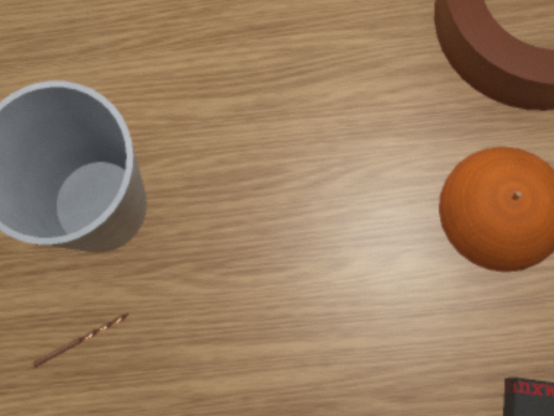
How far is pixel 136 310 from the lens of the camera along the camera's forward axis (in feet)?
1.768

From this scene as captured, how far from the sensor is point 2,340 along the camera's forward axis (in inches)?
21.19

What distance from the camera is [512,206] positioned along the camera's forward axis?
0.483m

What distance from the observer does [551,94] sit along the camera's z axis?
20.54 inches

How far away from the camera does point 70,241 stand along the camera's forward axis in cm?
44.0
